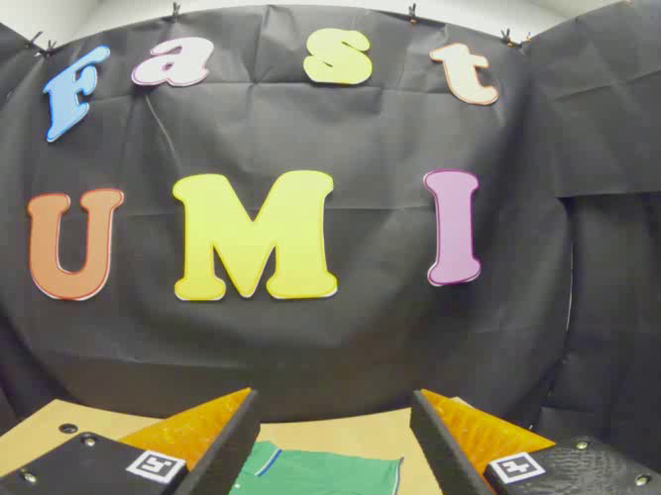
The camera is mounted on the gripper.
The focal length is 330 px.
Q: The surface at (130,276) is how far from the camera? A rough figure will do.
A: about 24 in
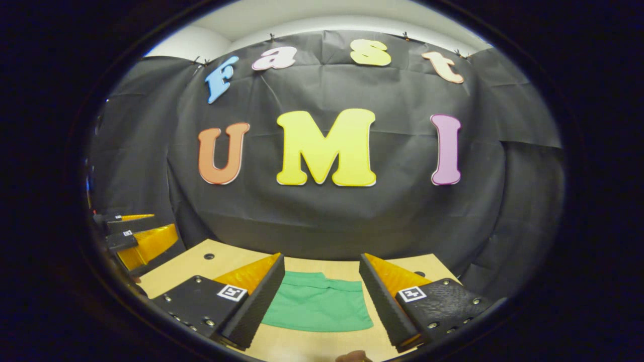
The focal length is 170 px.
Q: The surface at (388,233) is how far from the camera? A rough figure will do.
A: about 21 in
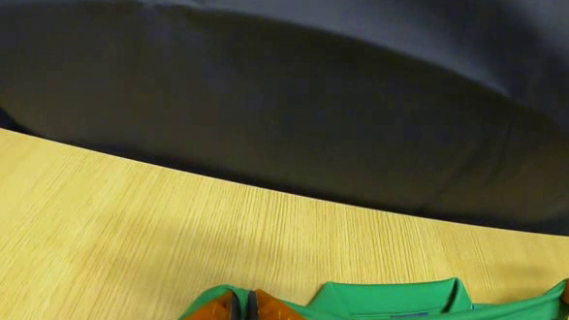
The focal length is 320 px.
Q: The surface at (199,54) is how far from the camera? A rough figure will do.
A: about 9 in
